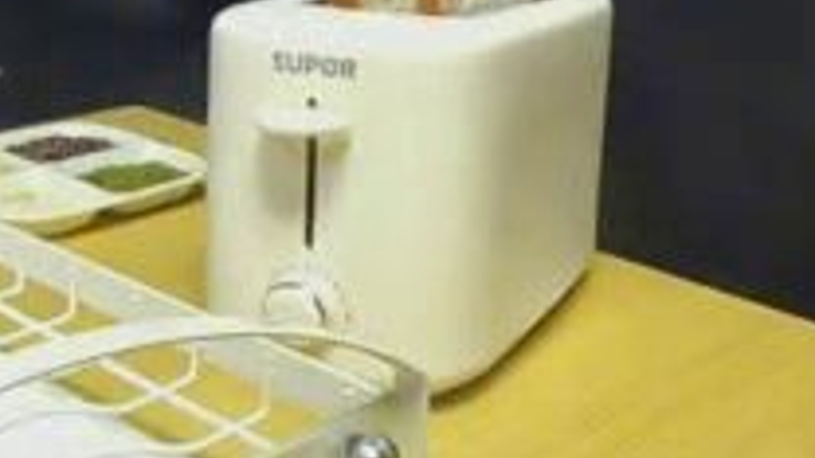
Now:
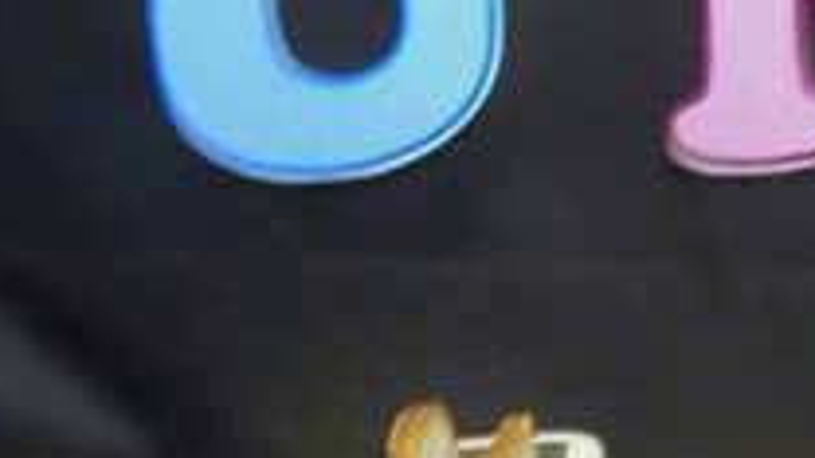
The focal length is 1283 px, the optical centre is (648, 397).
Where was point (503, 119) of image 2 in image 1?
out of view
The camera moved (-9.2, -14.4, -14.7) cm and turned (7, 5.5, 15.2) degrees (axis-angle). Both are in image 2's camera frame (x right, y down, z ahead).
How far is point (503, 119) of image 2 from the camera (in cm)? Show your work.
In image 1: out of view, so can't triangulate
Depth ~ 79.7 cm
